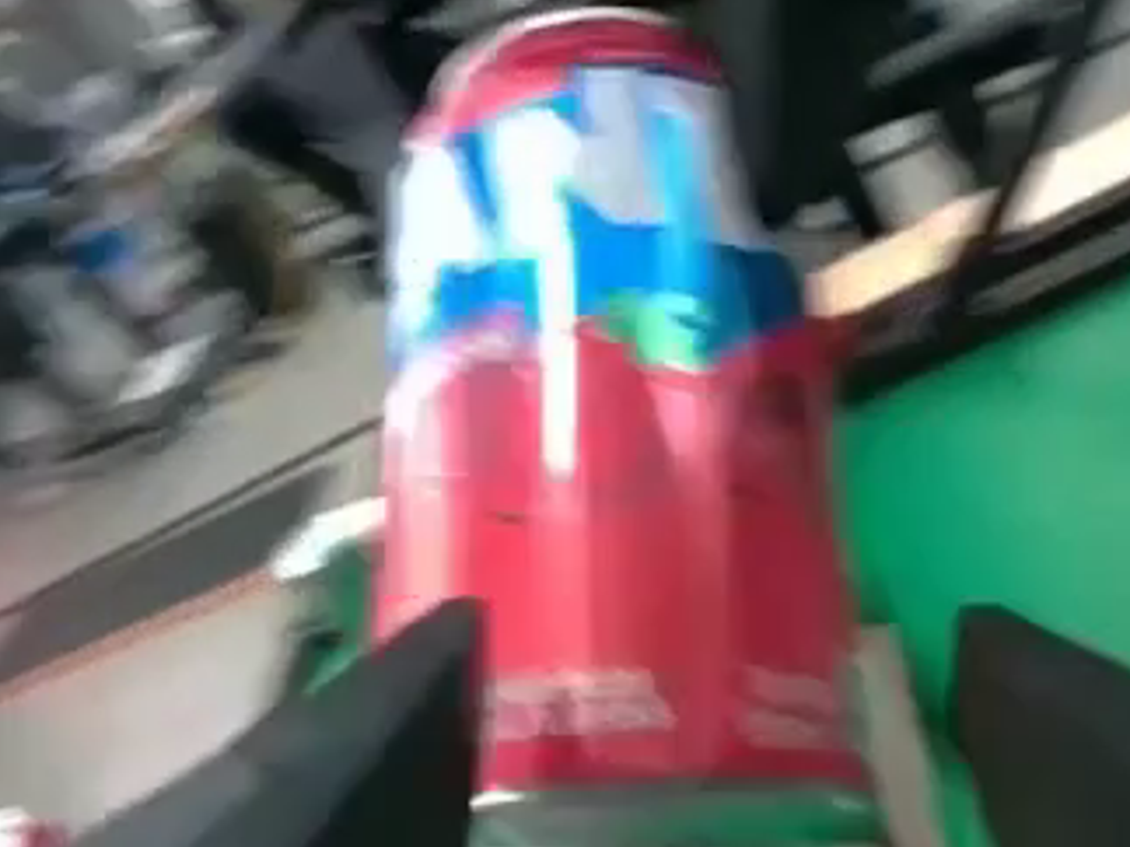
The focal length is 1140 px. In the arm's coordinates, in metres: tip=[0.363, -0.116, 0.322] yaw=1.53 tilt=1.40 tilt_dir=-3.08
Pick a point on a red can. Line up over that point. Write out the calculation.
Red can: pixel (610, 442)
Where the gripper would land: (812, 783)
Offset right in the image ≈ -0.007 m
Offset up in the image ≈ 0.028 m
Image right, in the arm's axes = (cos(yaw), sin(yaw)) = (cos(1.53), sin(1.53)) = (0.041, 0.999)
Image up, in the arm's axes = (-sin(yaw), cos(yaw)) = (-0.999, 0.041)
Move = offset right × image right + offset up × image up = -0.007 × (0.041, 0.999) + 0.028 × (-0.999, 0.041) = (-0.028, -0.006) m
New position = tip + move = (0.363, -0.116) + (-0.028, -0.006) = (0.335, -0.122) m
Distance to move = √((-0.028)² + (-0.006)²) = 0.029 m
Already lined up (within 0.02 m)? 0.029 ≥ 0.02, so no
